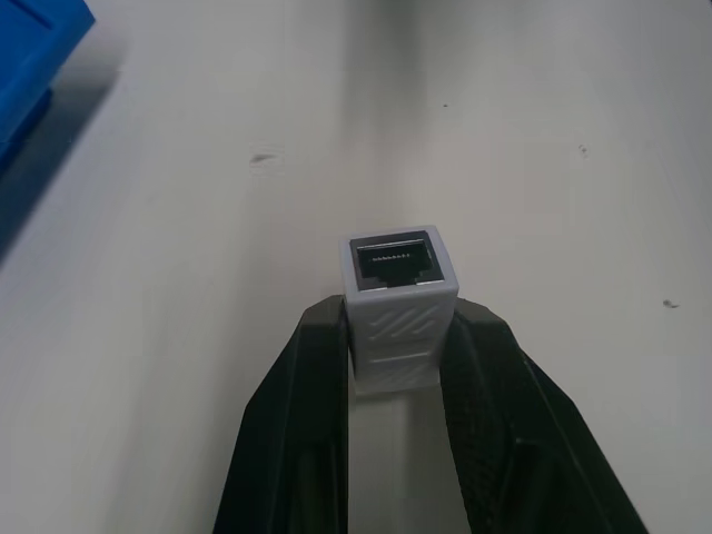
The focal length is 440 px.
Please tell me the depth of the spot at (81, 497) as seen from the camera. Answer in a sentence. Its depth is about 9.4 centimeters.
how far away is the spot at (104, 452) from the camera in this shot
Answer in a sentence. It's 9.8 centimeters away.
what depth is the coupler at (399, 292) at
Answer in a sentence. The coupler at (399, 292) sits about 8.0 centimeters away.
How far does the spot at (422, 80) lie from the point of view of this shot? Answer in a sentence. That's 15.2 centimeters.
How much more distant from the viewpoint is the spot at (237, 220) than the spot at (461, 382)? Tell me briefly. Approximately 5.0 centimeters.
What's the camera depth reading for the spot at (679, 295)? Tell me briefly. Close to 11.2 centimeters.
